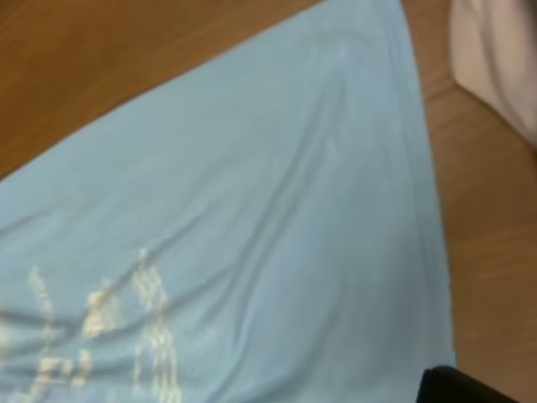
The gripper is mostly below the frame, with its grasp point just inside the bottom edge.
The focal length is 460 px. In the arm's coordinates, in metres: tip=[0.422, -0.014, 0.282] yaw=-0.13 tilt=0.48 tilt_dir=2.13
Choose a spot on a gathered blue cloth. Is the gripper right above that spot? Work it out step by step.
Gathered blue cloth: at (186, 284)
Spot straight below the gripper: (320, 242)
Error right in the picture ≈ -0.115 m
Error up in the picture ≈ -0.043 m
Picture right, in the arm's axes = (cos(yaw), sin(yaw)) = (cos(-0.13), sin(-0.13)) = (0.992, -0.130)
Picture up, in the arm's axes = (-sin(yaw), cos(yaw)) = (0.130, 0.992)
Move = error right * picture right + error up * picture up = -0.115 * (0.992, -0.130) + (-0.043) * (0.130, 0.992) = (-0.120, -0.028) m
Goal = tip + move = (0.422, -0.014) + (-0.120, -0.028) = (0.302, -0.042) m
Distance to move = sqrt((-0.120)^2 + (-0.028)^2) = 0.123 m
Lined up (within 0.02 m)? 0.123 >= 0.02, so no
